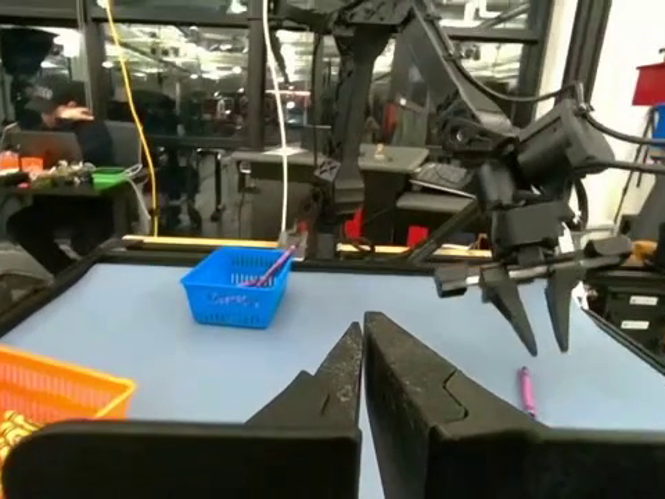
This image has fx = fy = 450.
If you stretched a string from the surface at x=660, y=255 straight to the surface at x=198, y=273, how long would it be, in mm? My estimate is 771 millimetres.
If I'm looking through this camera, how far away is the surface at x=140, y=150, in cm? Somewhere near 246.7 centimetres.
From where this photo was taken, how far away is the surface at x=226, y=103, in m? Around 3.320 metres.
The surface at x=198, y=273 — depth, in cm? Roughly 57.2 centimetres from the viewpoint.
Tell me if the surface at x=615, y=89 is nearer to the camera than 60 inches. no
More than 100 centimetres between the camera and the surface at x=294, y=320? no
